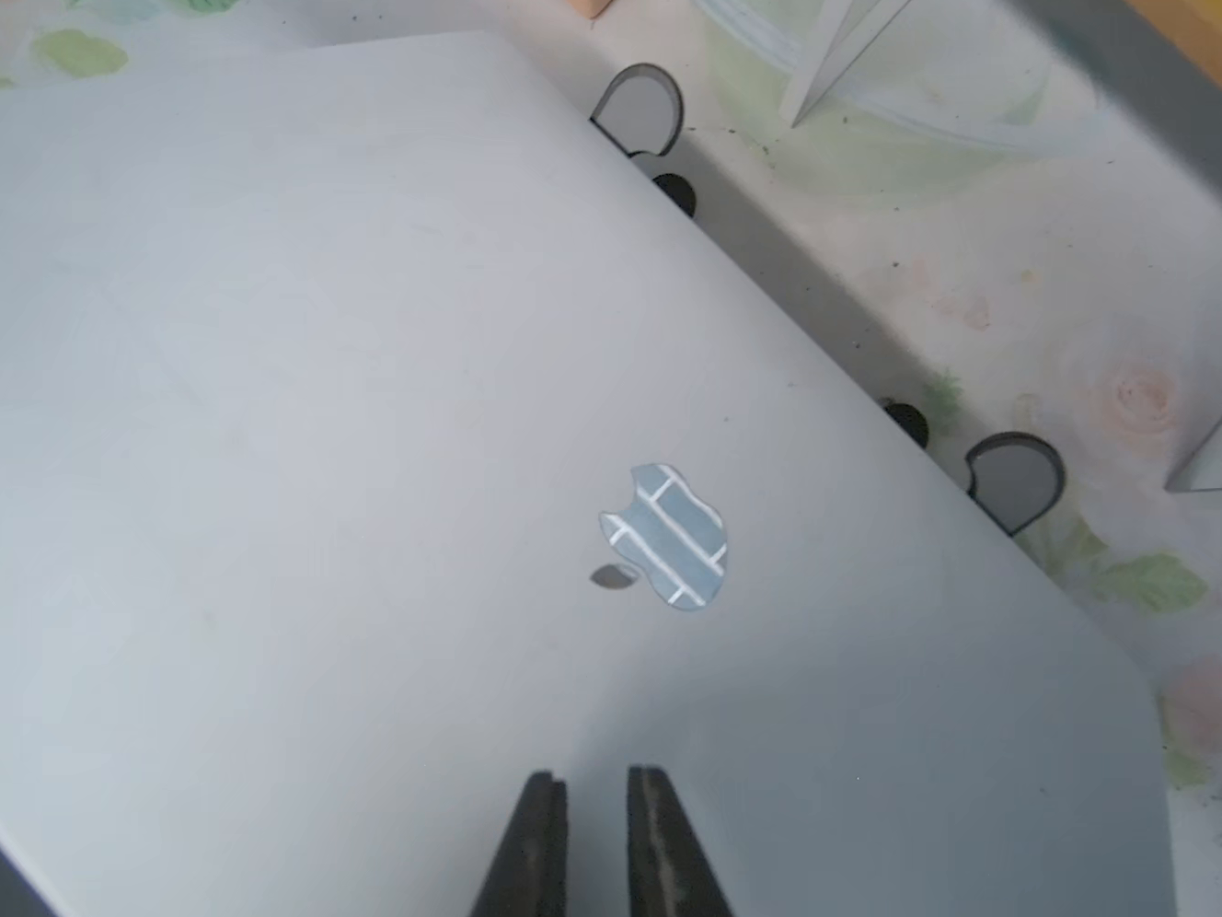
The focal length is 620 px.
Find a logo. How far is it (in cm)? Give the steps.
Position in the image: (667, 534)
Opposite edges: (650, 585), (682, 478)
Size in pixels = √((682 − 650)² + (585 − 478)²) = 112 px
True size ≈ 2.8 cm
Distance = focal length × true size / size in pixels = 620 × 2.8 / 112 = 15.5 cm
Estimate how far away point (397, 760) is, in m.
0.102
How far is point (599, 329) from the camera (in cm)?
17.2
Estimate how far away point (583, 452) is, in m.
0.148
